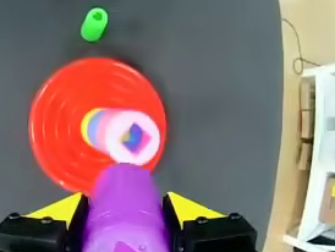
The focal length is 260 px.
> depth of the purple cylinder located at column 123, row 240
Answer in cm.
That's 8.5 centimeters.
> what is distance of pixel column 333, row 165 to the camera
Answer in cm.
Its depth is about 127.7 centimeters.
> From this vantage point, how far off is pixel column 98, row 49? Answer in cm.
31.5 centimeters, roughly.
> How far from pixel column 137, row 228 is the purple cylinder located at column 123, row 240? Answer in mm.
I'd say 7 millimeters.
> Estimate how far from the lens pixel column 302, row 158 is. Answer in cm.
About 143.6 centimeters from the camera.
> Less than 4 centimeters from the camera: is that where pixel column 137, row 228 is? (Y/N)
N.
